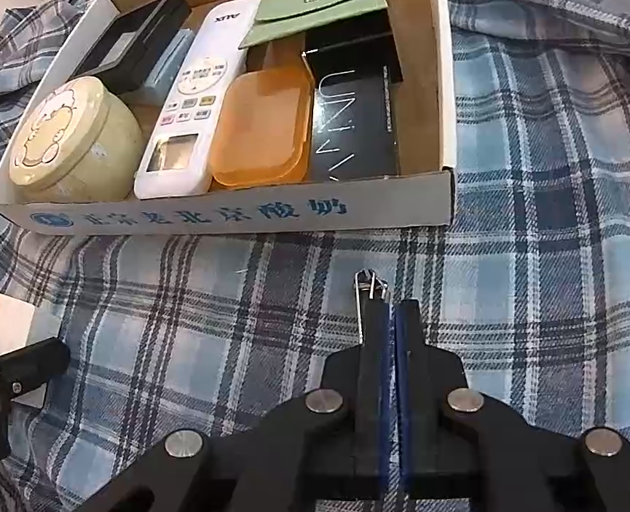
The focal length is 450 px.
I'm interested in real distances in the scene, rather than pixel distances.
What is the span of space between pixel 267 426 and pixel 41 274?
19.5cm

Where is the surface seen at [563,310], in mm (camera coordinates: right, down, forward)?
(83, 21, 135)

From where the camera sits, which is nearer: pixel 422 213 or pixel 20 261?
pixel 422 213

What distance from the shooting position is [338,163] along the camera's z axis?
0.16 meters

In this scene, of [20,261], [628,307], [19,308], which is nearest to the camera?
[628,307]

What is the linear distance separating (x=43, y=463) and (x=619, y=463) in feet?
0.72

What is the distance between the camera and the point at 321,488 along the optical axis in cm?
7.3

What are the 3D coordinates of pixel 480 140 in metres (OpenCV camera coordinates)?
(0.068, -0.048, 0.172)

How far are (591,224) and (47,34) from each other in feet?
1.43

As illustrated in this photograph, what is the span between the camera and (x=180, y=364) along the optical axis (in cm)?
17.2

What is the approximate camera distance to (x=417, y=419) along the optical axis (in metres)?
0.08

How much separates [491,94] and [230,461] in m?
0.18

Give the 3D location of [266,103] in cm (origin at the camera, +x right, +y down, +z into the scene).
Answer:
(-2.3, -6.7, 18.9)

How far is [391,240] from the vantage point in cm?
16.6

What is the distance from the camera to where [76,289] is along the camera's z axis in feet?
0.66

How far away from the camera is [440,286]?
6.06 inches

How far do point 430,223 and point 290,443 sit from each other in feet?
0.35

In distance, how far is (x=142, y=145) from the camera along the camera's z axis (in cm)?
21.6

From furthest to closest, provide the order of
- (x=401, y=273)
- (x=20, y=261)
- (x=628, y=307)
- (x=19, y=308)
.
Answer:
(x=20, y=261), (x=19, y=308), (x=401, y=273), (x=628, y=307)

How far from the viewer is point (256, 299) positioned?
17.4cm

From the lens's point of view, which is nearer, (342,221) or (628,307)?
(628,307)

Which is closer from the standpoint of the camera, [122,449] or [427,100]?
[122,449]
